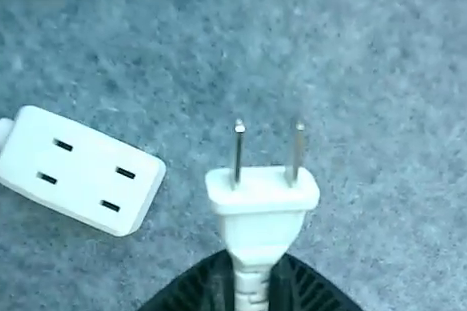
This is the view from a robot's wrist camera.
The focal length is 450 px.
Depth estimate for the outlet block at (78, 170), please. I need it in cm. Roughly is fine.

Close to 15 cm.

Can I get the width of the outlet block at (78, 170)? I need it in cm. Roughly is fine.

Looks like 3 cm.

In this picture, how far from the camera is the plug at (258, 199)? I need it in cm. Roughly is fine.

Approximately 10 cm.

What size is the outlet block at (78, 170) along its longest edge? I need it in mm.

I make the outlet block at (78, 170) about 51 mm.

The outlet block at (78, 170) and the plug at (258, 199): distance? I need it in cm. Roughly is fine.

I'd say 8 cm.

